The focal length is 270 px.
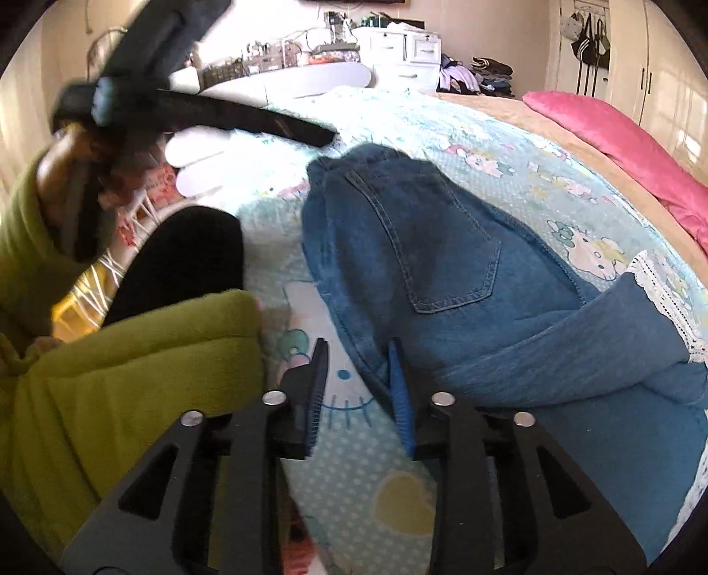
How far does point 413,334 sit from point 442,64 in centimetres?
200.6

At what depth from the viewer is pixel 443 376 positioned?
127mm

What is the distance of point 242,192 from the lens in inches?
11.86

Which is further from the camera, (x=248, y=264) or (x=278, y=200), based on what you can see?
(x=278, y=200)

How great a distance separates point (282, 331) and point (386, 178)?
0.444ft

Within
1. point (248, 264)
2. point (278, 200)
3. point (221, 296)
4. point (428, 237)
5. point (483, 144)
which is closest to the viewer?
point (221, 296)

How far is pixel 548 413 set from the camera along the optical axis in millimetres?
107

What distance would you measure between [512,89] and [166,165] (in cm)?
307.7

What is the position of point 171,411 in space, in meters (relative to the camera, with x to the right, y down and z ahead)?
(-0.098, 0.069, 0.110)

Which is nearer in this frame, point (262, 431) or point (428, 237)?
point (262, 431)

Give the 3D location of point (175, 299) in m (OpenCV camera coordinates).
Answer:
(-0.133, 0.013, 0.172)

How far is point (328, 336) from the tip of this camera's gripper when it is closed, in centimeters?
3.8

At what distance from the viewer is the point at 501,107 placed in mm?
729

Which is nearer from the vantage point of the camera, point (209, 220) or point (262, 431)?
point (262, 431)

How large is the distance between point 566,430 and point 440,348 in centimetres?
9.3

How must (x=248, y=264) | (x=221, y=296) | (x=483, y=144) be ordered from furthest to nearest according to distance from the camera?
(x=483, y=144) → (x=248, y=264) → (x=221, y=296)

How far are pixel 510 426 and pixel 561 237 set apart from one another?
254mm

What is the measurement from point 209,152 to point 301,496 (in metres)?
1.521

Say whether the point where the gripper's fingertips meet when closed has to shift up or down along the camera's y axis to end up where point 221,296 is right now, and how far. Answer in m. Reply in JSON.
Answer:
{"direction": "up", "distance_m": 0.028}

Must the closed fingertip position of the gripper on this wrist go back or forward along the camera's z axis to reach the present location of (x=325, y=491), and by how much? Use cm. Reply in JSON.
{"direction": "back", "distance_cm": 2.6}

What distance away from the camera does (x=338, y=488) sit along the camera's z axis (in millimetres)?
104

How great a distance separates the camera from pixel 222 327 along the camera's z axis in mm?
141

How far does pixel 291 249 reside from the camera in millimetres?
215

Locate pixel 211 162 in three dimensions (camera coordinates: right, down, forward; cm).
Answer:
(-76.5, -64.4, 122.3)

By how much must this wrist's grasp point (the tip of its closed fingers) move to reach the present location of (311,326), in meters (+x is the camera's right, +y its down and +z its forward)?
(-0.028, -0.009, 0.041)

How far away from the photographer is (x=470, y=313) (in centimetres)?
15.5

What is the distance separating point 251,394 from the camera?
13.6 centimetres
